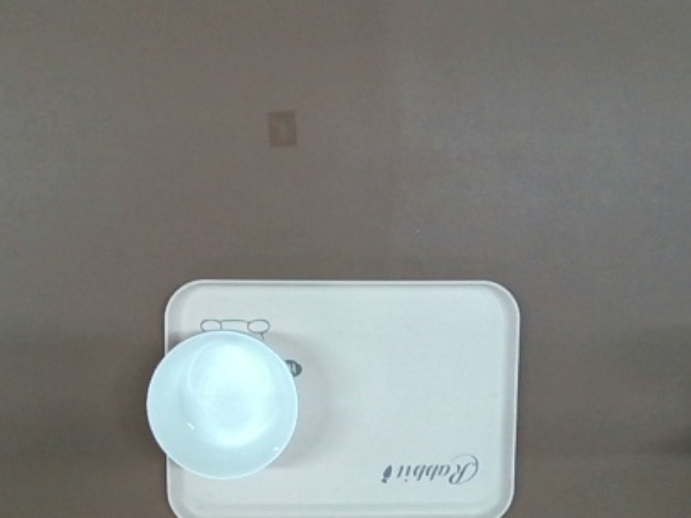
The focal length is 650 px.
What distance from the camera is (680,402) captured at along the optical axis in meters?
0.602

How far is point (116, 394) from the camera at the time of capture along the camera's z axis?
55.0 centimetres

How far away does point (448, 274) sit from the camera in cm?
57.6

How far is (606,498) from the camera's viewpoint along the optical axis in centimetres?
59.8

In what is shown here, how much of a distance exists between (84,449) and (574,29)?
558 millimetres

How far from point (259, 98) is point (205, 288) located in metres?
0.168

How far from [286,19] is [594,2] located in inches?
10.33

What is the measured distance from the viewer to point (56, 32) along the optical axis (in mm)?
535

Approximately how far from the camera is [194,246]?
55.3 centimetres

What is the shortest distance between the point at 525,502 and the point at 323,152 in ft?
1.183

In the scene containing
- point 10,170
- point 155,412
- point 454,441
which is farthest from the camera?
point 454,441

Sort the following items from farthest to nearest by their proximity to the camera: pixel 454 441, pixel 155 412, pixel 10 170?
pixel 454 441 → pixel 10 170 → pixel 155 412

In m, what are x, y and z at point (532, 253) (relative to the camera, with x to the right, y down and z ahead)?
(0.161, -0.005, 0.583)

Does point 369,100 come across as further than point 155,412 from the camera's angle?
Yes

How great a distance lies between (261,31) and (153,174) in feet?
0.494

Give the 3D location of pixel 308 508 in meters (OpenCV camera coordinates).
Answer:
(-0.033, 0.222, 0.569)

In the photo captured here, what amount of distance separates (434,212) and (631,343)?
0.213m

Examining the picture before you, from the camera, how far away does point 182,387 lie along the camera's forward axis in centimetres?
53.5

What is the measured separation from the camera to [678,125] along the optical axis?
592mm

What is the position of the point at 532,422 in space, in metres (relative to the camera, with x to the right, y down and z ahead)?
(0.166, 0.147, 0.589)

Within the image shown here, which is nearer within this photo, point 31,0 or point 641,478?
point 31,0

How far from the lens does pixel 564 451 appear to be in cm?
59.3
